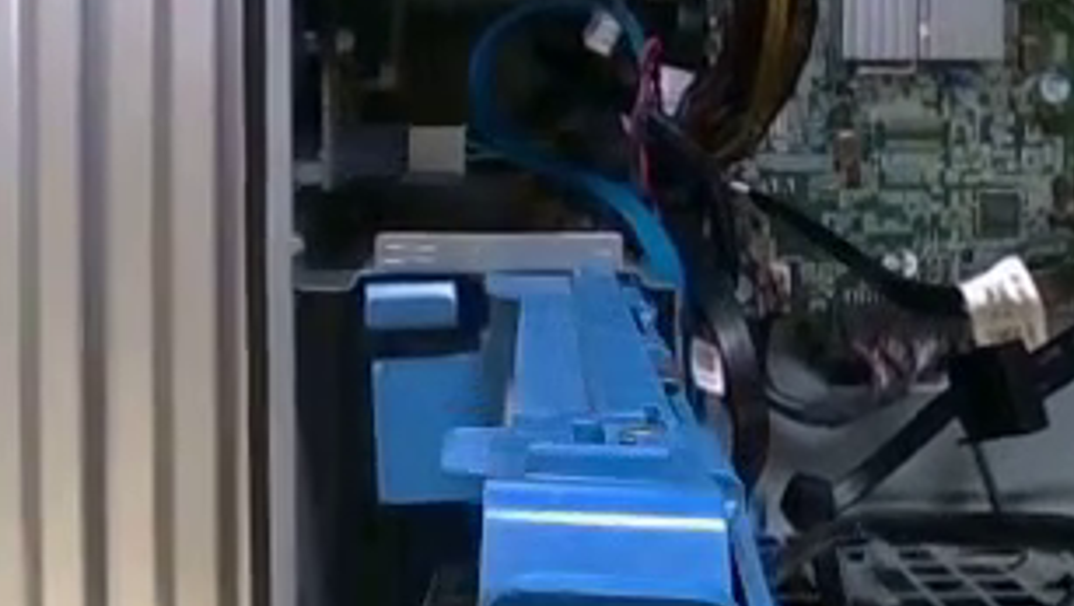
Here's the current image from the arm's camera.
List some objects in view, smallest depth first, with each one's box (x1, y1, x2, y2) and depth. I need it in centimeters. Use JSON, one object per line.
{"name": "black cable", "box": [682, 235, 770, 483], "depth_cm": 28.8}
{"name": "black cable", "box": [644, 112, 745, 280], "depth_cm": 30.4}
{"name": "black cable", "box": [766, 364, 875, 431], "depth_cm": 37.8}

